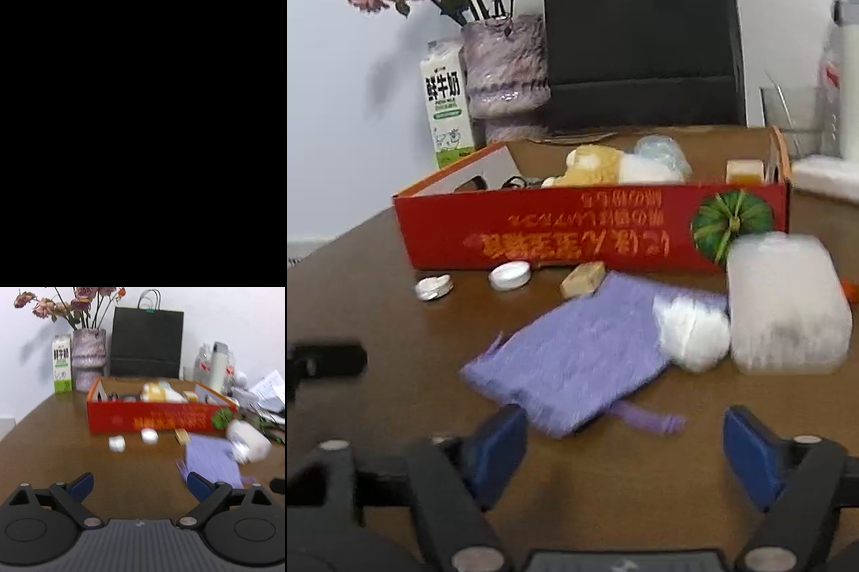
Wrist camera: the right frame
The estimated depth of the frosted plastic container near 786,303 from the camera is 24.0 cm.
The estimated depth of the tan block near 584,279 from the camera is 35.2 cm.
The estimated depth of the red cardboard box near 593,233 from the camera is 37.1 cm.
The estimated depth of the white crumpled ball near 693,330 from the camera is 25.9 cm.
